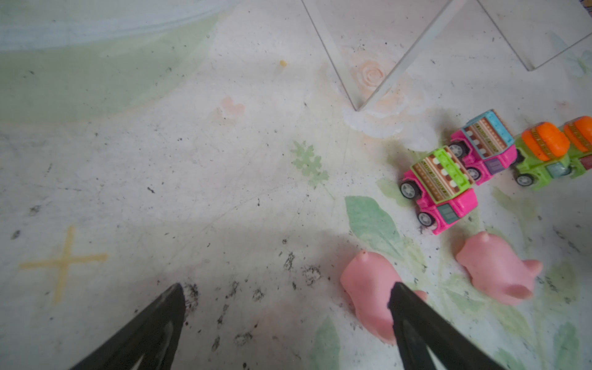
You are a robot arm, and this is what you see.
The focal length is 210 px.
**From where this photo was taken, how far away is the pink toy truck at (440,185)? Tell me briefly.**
Along the camera's viewing axis, the pink toy truck at (440,185) is 5.2 in out.

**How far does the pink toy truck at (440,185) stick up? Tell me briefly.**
In this pose, the height of the pink toy truck at (440,185) is 1.3 in.

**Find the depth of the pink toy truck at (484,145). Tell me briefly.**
The pink toy truck at (484,145) appears at a camera distance of 6.5 in.

